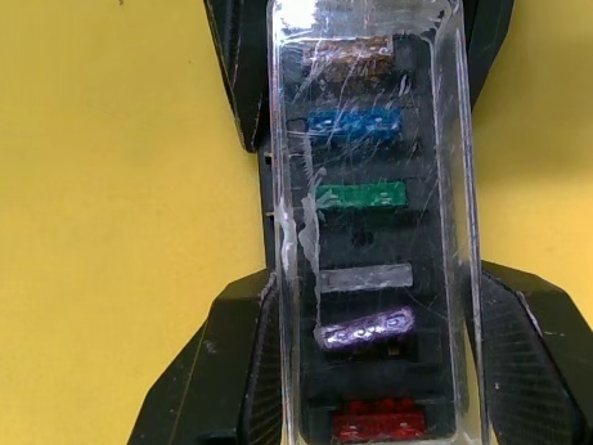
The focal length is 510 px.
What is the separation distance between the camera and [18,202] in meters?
0.130

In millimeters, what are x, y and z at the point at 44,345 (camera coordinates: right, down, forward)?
(-62, 30, 126)

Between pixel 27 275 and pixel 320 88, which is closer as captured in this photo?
pixel 320 88

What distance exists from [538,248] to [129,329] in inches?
4.10

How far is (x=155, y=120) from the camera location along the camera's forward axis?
130mm

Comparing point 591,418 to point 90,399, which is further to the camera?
point 90,399

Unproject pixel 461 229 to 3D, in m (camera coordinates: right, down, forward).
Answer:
(0.032, 0.001, 0.096)

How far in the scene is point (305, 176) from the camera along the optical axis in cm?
9.9

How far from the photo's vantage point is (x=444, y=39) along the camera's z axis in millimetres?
101

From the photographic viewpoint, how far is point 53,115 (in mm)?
133

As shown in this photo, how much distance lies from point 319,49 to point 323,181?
0.088 feet

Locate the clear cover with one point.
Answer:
(378, 233)

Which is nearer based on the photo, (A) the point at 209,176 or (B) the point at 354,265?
(B) the point at 354,265

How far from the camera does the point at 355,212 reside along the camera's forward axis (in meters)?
0.098

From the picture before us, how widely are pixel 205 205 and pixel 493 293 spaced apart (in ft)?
0.240

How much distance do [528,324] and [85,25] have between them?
0.128 metres

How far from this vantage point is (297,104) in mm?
101

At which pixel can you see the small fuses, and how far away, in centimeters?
(363, 199), 9.8 centimeters

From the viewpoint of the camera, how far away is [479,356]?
9.1 centimetres
